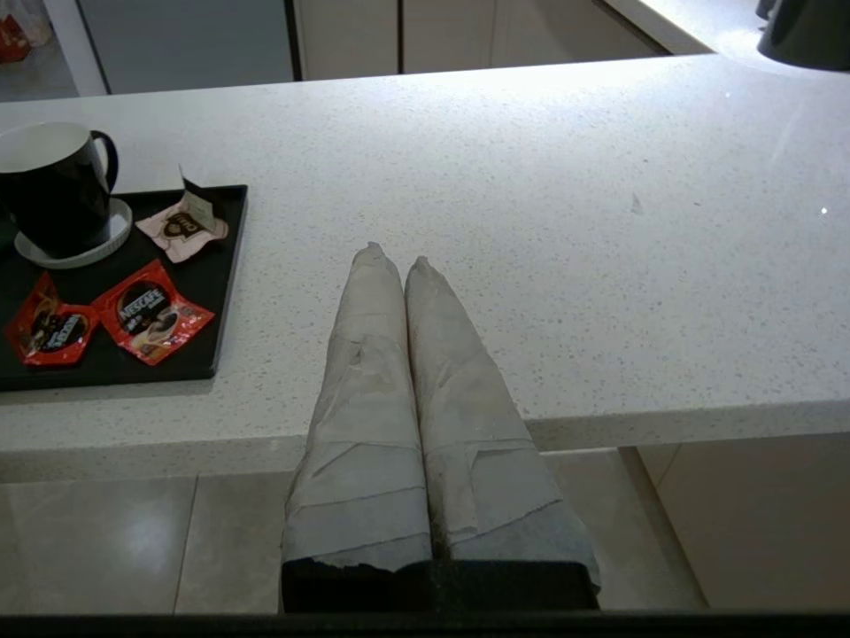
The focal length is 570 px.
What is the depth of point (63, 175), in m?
0.441
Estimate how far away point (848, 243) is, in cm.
45.2
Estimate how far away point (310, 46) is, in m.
1.716
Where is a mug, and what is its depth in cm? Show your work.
Pixel: (37, 162)
Edge pixels: (31, 125), (91, 247)
Apparent size = √((91 - 31)² + (247 - 125)²) = 136 px
Actual size ≈ 10.4 cm
Distance from the camera = focal length · actual size / apparent size = 570 · 10.4 / 136 = 43.6 cm
